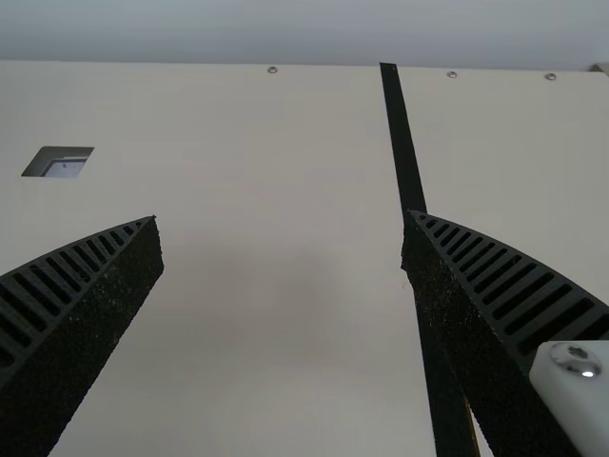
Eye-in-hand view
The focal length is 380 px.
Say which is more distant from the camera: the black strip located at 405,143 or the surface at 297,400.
The black strip located at 405,143
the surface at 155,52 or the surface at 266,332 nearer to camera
The surface at 266,332
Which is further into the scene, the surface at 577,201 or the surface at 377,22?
The surface at 377,22
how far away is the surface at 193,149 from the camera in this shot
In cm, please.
Approximately 43.2cm
